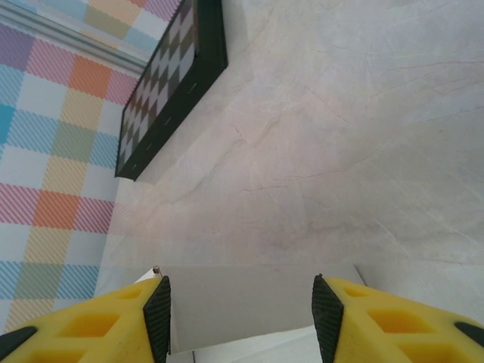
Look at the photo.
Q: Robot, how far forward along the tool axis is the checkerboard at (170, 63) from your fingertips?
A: Approx. 422 mm
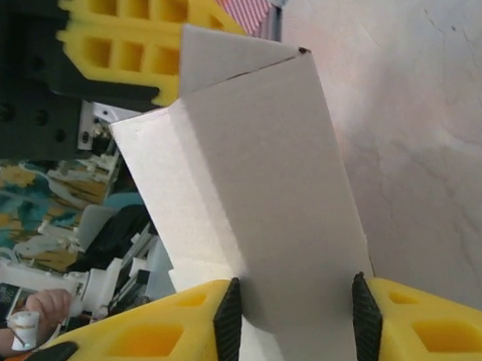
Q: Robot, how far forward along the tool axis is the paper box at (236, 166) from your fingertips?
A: Approx. 9 mm
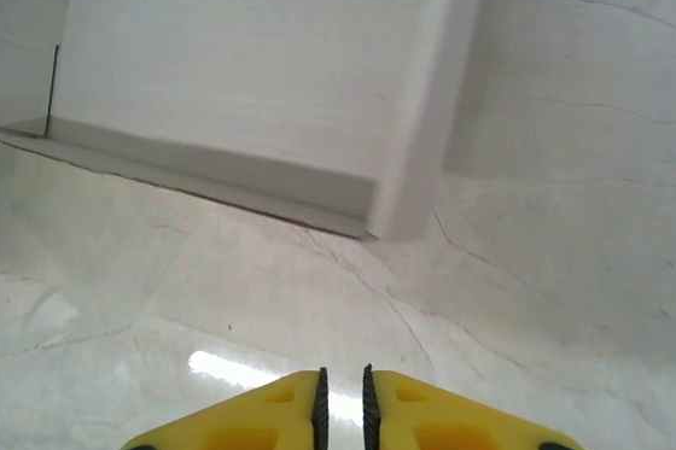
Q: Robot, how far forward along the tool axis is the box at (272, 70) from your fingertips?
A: Approx. 125 mm
